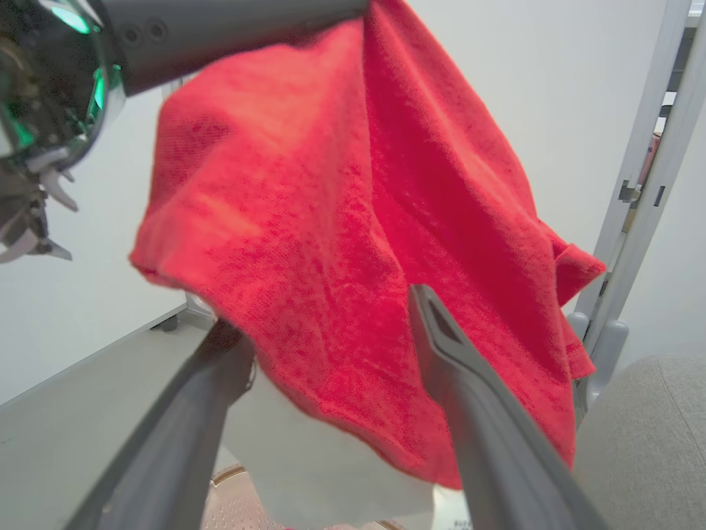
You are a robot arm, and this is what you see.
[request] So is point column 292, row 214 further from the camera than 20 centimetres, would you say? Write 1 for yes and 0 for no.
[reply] 0
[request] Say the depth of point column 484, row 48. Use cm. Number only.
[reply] 65.3
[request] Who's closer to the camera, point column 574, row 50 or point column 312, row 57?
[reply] point column 312, row 57
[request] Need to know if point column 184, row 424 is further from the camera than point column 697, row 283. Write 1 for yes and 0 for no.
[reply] 0
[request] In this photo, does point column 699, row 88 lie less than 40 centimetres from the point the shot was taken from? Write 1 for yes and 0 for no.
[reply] 0
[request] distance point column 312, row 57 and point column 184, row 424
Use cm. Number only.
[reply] 10.3
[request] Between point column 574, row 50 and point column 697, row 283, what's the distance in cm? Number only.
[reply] 45.4
